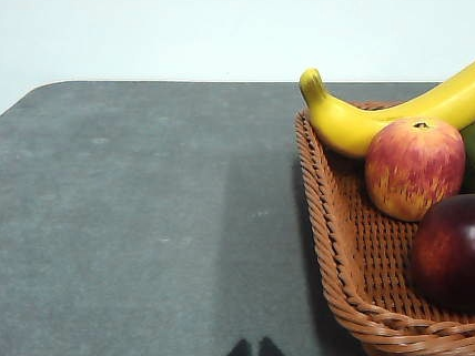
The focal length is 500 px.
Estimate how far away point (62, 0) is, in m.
0.639
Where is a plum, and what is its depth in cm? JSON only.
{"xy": [471, 250], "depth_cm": 26.4}
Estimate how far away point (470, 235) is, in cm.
26.5
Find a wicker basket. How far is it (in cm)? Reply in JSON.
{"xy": [425, 337], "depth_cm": 20.6}
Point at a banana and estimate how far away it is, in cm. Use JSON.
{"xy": [425, 99], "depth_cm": 40.7}
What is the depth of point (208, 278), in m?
0.333
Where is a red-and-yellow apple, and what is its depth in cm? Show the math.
Pixel: (414, 168)
Endpoints: (411, 221), (417, 120)
Span in pixels = √((417 − 411)² + (221 − 120)²) = 101 px
Physical span ≈ 7.1 cm
Distance = focal length × physical span / span in pixels = 500 × 7.1 / 101 = 35.1 cm
